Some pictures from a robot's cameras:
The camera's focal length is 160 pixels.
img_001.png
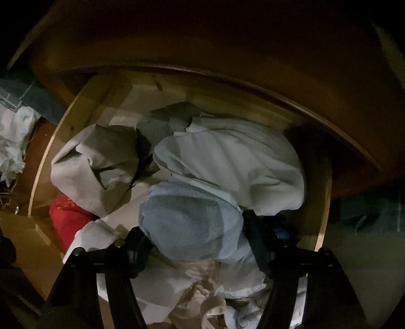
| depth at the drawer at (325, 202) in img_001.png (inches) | 5.1 |
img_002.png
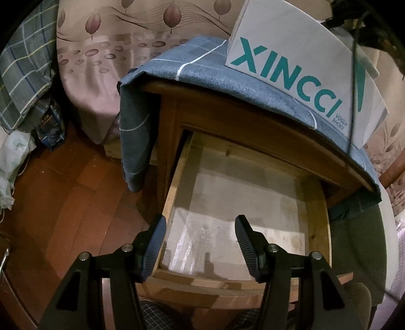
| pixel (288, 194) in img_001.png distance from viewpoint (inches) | 5.5 |
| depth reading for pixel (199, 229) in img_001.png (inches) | 3.7 |
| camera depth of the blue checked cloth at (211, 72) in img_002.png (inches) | 4.2 |
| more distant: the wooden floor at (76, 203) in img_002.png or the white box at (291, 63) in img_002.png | wooden floor |
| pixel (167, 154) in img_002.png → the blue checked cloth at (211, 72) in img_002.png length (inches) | 6.6 |
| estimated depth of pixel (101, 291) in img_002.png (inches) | 2.0 |
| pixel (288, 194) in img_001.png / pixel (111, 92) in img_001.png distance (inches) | 12.2 |
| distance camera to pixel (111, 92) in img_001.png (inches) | 8.6 |
